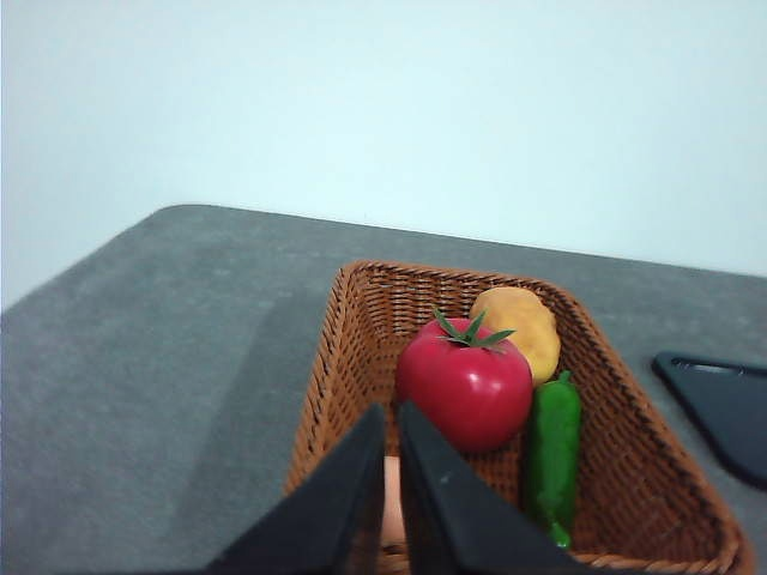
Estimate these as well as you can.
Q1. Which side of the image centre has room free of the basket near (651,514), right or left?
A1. left

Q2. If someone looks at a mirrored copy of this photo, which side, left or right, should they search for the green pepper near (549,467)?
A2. left

